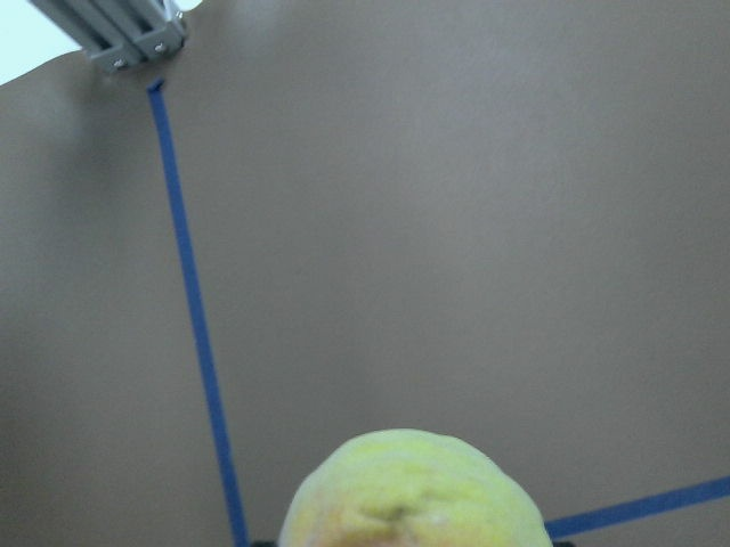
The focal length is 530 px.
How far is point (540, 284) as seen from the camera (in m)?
0.361

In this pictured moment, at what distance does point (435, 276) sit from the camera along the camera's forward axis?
0.357m

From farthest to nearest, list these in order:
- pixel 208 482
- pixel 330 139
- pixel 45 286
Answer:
pixel 330 139 > pixel 45 286 > pixel 208 482

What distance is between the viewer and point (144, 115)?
1.240 ft

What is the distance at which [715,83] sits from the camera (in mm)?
355

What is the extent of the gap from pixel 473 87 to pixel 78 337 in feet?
1.036

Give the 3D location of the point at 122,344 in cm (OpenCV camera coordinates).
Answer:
(-14.8, 4.5, 32.1)

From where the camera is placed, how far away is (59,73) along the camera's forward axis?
392 millimetres

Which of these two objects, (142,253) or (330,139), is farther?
(330,139)

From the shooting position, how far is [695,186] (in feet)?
1.127

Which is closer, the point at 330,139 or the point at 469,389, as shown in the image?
the point at 469,389

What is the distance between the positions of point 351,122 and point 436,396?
200 millimetres

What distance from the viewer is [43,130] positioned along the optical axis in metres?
0.378

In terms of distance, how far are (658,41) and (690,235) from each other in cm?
13.8

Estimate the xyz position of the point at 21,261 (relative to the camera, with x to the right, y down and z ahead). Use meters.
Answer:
(-0.219, -0.006, 0.334)

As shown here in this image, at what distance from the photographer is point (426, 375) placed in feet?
1.106

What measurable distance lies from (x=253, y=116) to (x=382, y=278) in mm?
150

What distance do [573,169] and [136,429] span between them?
33.0cm

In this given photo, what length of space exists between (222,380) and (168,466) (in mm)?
57

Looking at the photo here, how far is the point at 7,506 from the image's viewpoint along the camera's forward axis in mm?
288

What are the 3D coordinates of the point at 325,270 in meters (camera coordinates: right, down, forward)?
(-0.026, -0.001, 0.347)

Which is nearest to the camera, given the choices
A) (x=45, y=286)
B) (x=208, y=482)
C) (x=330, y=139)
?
(x=208, y=482)
